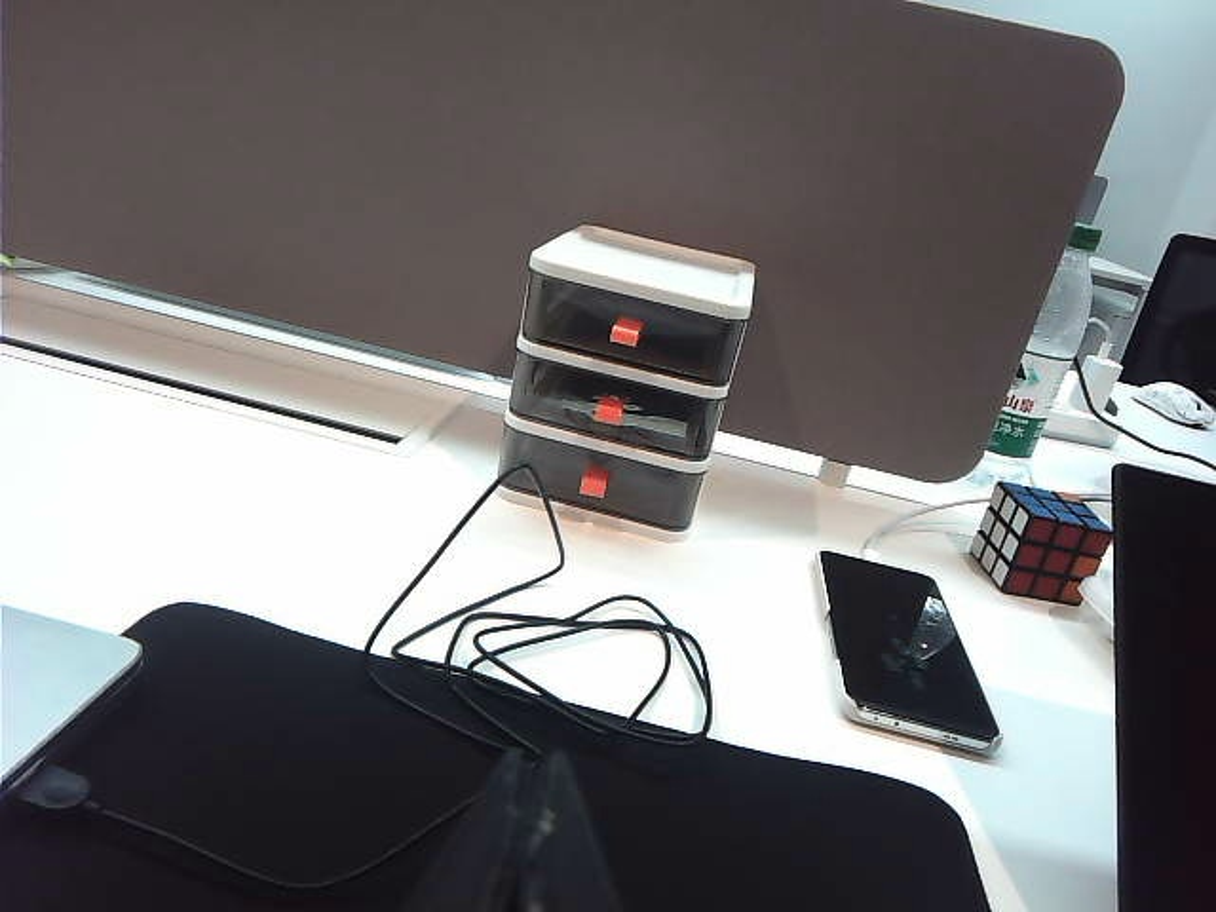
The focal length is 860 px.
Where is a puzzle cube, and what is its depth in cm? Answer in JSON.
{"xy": [1036, 538], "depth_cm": 55.8}
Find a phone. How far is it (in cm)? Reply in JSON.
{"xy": [911, 652], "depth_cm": 46.1}
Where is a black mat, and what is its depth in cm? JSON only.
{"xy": [285, 741], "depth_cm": 32.3}
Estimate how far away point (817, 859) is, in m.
0.323
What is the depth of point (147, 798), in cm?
28.7
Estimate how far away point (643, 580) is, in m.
0.495
